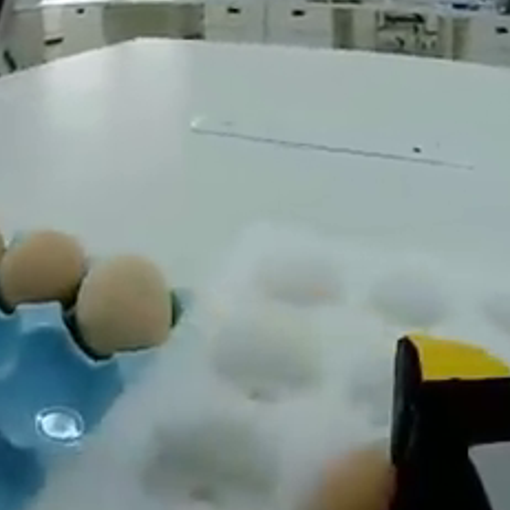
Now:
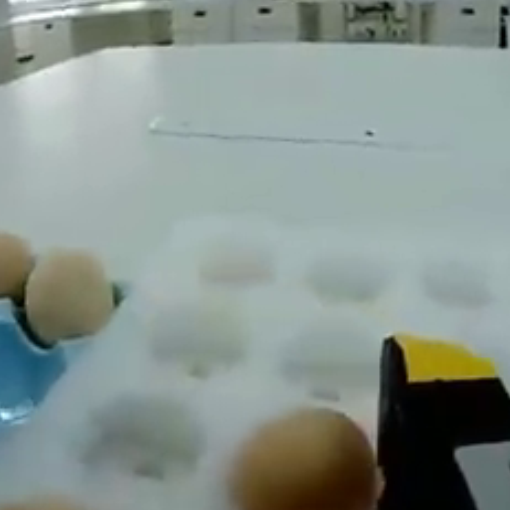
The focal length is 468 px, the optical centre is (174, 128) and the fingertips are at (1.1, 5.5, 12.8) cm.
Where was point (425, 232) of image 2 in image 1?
[470, 255]
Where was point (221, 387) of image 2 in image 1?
[291, 413]
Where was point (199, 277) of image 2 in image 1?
[264, 293]
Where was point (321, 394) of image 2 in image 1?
[383, 421]
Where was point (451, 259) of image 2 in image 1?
[505, 286]
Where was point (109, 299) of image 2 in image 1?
[167, 310]
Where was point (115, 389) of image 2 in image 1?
[181, 411]
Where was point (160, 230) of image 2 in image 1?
[208, 234]
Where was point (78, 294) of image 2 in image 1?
[135, 303]
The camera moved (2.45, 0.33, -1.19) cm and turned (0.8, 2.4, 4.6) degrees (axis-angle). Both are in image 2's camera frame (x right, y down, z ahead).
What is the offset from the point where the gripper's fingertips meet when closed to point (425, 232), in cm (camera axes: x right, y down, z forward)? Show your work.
Match in image 1: (470, 255)
Lens distortion: too large to triangulate
Depth ≈ 26.9 cm
Right of the camera ≈ 16.4 cm
Down from the camera ≈ 6.8 cm
From the fingertips = (right, down, depth) - fingertips = (16.4, 6.8, 26.9) - (1.1, 5.5, 12.8) = (15.3, 1.3, 14.1) cm
Between the fingers? no
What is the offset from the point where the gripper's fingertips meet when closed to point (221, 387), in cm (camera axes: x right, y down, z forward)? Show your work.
Match in image 1: (291, 413)
Lens distortion: too large to triangulate
Depth ≈ 14.4 cm
Right of the camera ≈ 1.6 cm
Down from the camera ≈ 9.0 cm
From the fingertips = (right, down, depth) - fingertips = (1.6, 9.0, 14.4) - (1.1, 5.5, 12.8) = (0.5, 3.5, 1.6) cm
Between the fingers? no
